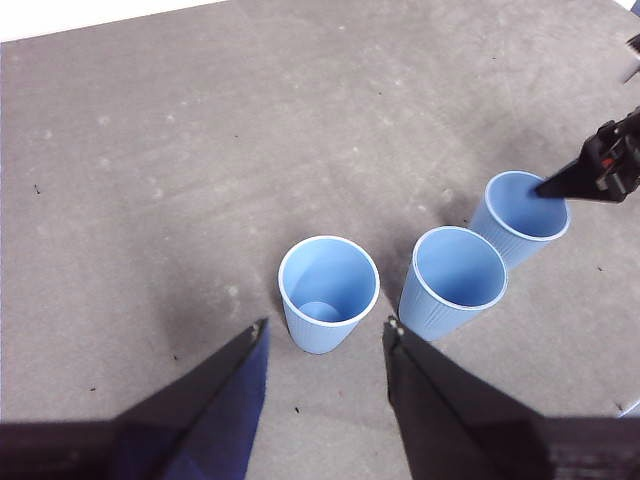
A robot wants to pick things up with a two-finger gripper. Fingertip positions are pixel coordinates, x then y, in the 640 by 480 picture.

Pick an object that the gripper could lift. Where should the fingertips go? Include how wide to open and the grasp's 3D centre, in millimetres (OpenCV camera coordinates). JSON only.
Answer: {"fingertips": [[409, 247], [496, 307]], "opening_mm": 90, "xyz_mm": [110, 32, 404]}

